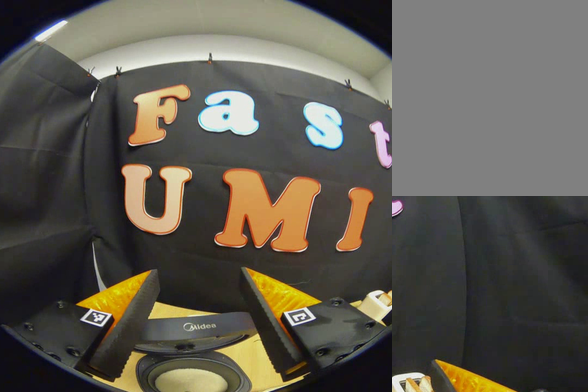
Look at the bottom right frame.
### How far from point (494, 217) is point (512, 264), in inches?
approx. 9.2 in

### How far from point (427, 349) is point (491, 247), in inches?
approx. 22.5 in

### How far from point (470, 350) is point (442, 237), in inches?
approx. 23.5 in

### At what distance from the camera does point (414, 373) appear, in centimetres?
approx. 62.2 cm

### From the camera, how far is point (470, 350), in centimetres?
approx. 94.8 cm

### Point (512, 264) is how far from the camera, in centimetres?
approx. 81.0 cm

